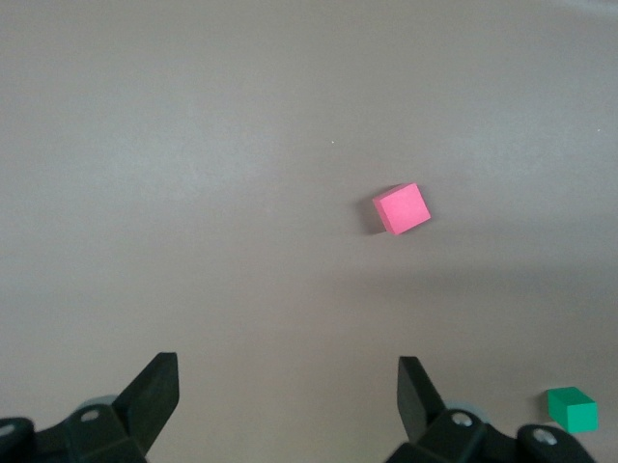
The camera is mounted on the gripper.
In this photo, the way the pink block at x=402, y=209 must go, left or right, to reach the green cube at x=572, y=407 is right.
Along the image's vertical axis, the green cube at x=572, y=407 is displaced from the pink block at x=402, y=209 in this direction: down.
